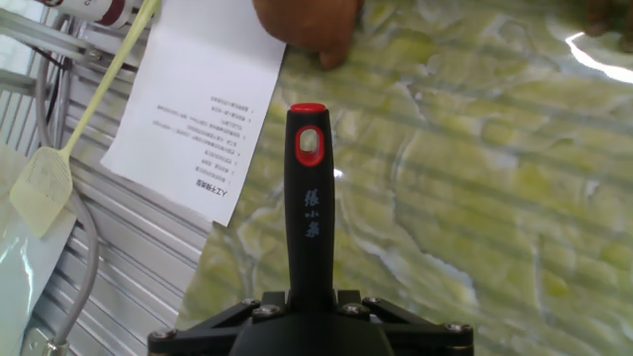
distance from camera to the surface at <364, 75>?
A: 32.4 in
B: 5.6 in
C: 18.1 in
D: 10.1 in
C
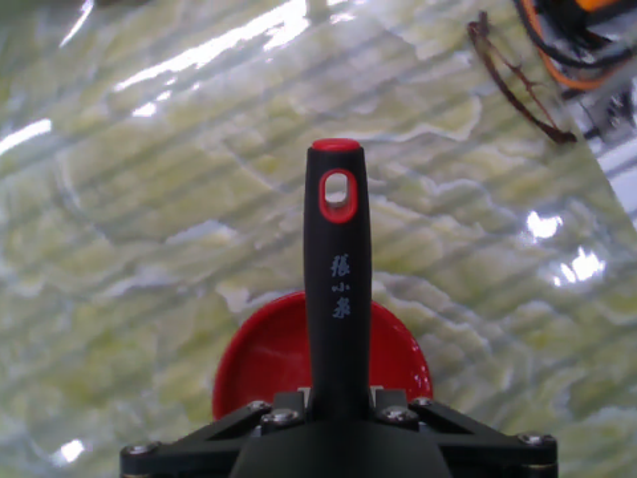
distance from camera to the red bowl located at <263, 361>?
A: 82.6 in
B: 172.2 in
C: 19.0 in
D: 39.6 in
C
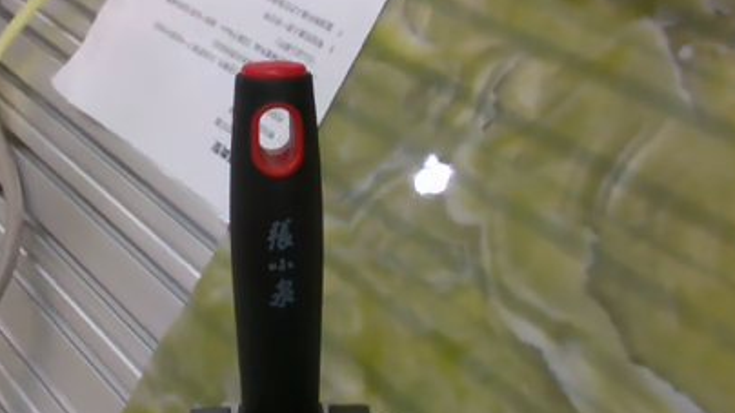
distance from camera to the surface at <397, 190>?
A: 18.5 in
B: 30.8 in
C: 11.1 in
A
